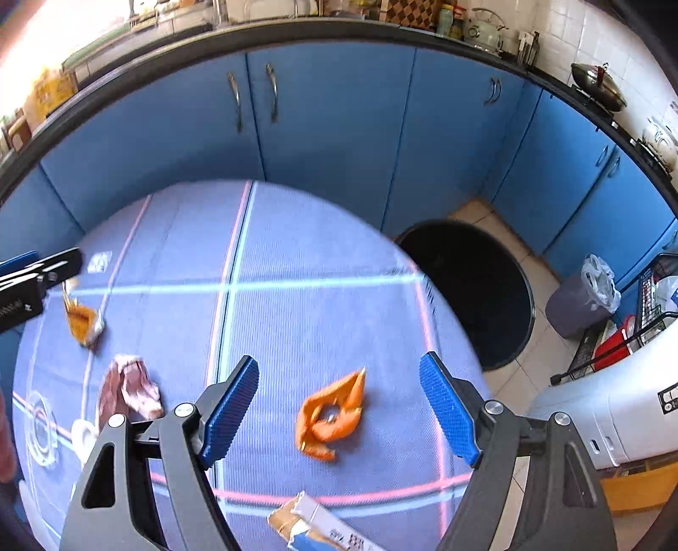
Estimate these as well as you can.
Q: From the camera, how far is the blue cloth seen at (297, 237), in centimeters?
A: I'd say 23.1 cm.
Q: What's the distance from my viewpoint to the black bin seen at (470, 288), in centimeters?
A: I'd say 41.5 cm.
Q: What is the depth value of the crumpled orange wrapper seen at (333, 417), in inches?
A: It's roughly 5.9 in from the lens.
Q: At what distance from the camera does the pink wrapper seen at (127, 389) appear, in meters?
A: It's about 0.134 m away.
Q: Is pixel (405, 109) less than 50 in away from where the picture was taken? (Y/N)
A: Y
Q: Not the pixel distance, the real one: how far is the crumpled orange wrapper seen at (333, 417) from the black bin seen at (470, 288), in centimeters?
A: Roughly 36.2 cm in a straight line.
